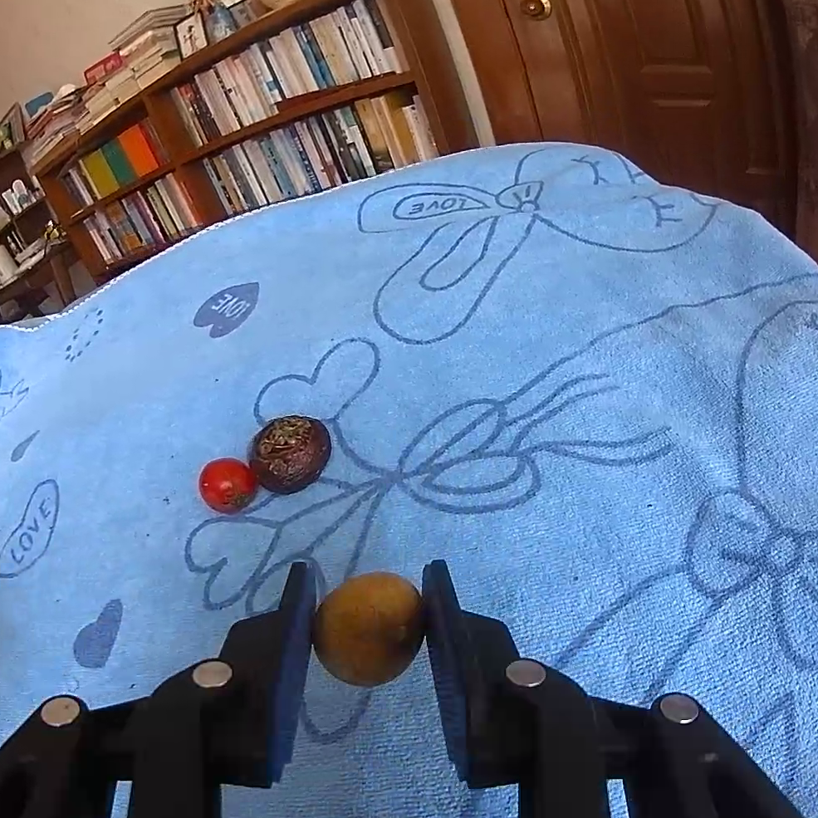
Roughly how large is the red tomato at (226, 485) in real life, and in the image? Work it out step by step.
Physical size ≈ 2.7 cm
Endpoints: (214, 510), (239, 460)
Size in the image = √((239 − 214)² + (510 − 460)²) = 56 px
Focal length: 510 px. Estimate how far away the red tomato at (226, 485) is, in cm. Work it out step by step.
Depth = focal length × physical size ÷ size in the image = 510 × 2.7 ÷ 56 = 24.6 cm
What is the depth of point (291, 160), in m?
1.266
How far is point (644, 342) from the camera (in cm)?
21.8
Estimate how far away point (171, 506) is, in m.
0.258
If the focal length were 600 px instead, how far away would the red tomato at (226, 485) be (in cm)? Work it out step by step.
Depth = focal length × physical size ÷ size in the image = 600 × 2.7 ÷ 56 = 28.9 cm
